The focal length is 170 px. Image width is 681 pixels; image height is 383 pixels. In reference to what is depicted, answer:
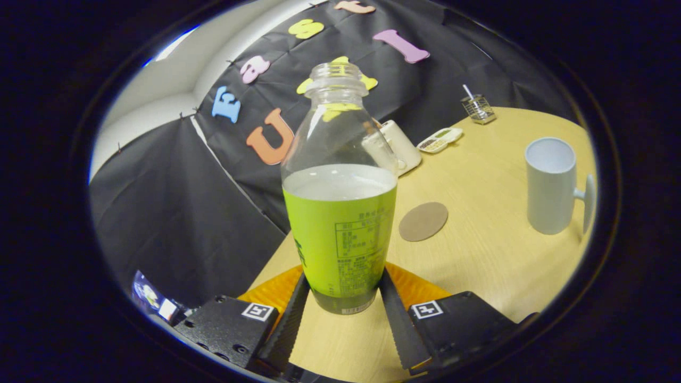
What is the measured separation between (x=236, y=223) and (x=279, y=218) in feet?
0.97

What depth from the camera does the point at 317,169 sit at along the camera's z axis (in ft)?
0.26

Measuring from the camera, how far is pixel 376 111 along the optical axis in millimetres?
682

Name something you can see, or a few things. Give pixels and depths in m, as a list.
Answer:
- wooden table (479, 255): 0.141 m
- bottle (339, 213): 0.078 m
- cream box (402, 146): 0.451 m

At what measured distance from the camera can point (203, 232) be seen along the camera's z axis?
0.65 meters

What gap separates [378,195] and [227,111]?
1.23 m

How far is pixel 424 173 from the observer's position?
44.3 centimetres

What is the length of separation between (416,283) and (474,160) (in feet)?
1.24

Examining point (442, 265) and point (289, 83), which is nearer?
point (442, 265)

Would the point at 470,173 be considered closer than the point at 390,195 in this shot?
No

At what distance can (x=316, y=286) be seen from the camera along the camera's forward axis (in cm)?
10.3

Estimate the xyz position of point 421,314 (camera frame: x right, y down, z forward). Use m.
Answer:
(0.037, 0.068, 0.057)

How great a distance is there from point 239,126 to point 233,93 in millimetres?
297

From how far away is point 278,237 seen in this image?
1.00 m

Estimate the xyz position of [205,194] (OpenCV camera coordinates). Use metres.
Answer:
(-0.824, -0.005, 0.752)

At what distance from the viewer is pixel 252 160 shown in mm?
909

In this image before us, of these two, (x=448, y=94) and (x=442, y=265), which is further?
(x=448, y=94)

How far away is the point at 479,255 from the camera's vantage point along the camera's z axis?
0.14m
